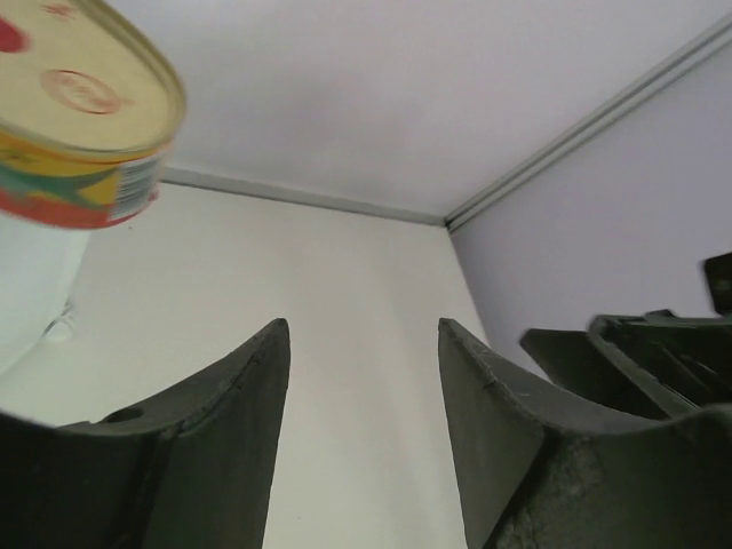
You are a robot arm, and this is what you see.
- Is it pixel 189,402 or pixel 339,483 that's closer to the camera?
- Pixel 189,402 is nearer.
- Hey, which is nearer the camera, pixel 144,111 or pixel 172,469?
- Pixel 172,469 is in front.
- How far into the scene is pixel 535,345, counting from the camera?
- 27.7 cm, roughly.
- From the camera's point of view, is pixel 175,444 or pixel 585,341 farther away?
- Pixel 585,341 is further.
